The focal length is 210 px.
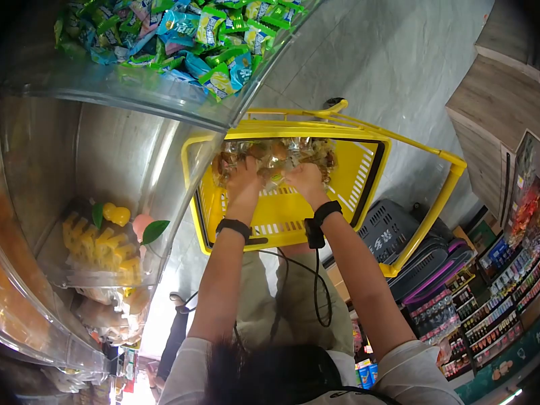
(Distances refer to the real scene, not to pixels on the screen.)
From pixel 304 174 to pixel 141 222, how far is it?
1.120ft

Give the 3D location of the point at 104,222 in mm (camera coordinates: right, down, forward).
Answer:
(-323, 37, 309)

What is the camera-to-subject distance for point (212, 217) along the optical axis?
20.03 inches

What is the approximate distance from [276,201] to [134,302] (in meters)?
0.46

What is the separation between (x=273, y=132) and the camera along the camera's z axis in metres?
0.32

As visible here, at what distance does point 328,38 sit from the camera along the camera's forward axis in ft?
1.93

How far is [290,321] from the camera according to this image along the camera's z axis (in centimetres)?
41.5

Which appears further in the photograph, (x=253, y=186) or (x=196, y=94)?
(x=253, y=186)

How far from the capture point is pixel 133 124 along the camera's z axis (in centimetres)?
24.8

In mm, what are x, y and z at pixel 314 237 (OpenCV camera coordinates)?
(88, 71, 406)

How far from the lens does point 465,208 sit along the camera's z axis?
128.1cm

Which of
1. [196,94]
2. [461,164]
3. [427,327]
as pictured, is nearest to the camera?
[196,94]

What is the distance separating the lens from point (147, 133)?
264mm

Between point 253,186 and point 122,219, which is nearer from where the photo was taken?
point 122,219

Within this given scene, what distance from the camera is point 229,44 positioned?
0.14 metres

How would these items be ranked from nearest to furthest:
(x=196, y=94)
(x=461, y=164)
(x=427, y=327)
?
(x=196, y=94)
(x=461, y=164)
(x=427, y=327)

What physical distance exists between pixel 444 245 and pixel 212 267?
3.802 ft

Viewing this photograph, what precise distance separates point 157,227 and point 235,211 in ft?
0.57

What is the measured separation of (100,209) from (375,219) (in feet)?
3.97

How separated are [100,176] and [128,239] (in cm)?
13.4

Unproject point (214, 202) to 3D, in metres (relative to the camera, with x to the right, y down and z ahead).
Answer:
(-0.149, -0.001, 0.548)

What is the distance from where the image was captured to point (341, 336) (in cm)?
38.6
